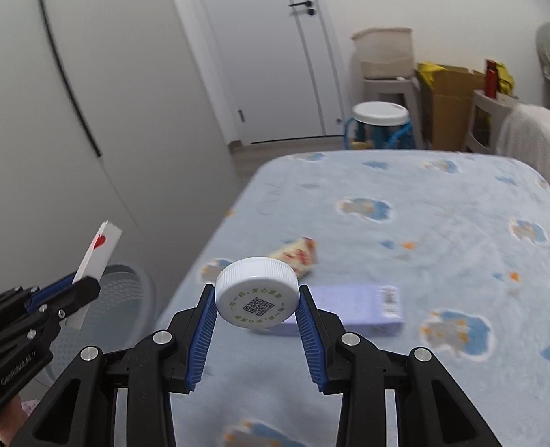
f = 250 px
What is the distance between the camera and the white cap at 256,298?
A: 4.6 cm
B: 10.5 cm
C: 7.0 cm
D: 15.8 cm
B: 10.5 cm
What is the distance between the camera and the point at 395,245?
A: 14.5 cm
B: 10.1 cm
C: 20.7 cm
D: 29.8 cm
D: 29.8 cm
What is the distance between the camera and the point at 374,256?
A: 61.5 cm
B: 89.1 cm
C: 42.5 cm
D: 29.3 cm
D: 29.3 cm
